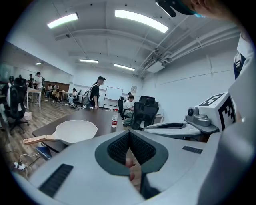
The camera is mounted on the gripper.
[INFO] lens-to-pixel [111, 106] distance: 16.4 ft.
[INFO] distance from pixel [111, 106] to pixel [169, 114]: 13.9 ft.
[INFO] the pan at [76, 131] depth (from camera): 1.4 ft.
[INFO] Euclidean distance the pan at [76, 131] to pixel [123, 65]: 14.7 ft.
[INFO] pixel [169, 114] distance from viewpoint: 7.6 ft.
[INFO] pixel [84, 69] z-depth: 13.9 ft.
